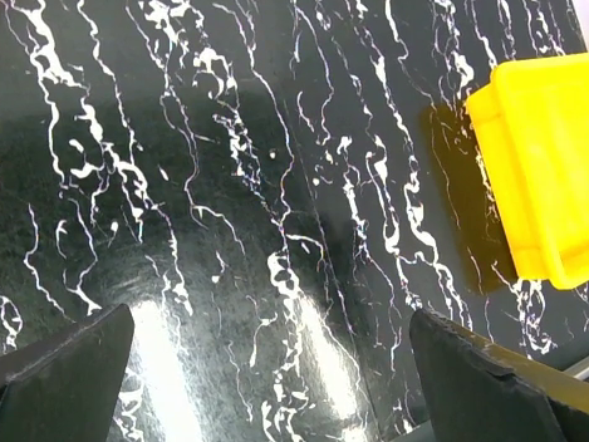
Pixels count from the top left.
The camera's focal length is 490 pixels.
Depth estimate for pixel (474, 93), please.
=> Estimated at 566 mm.
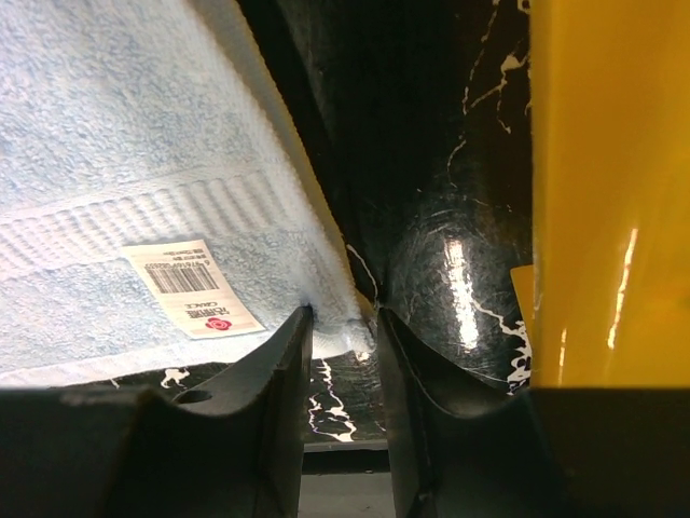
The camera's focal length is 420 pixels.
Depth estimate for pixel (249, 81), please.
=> Estimated at 97 mm.
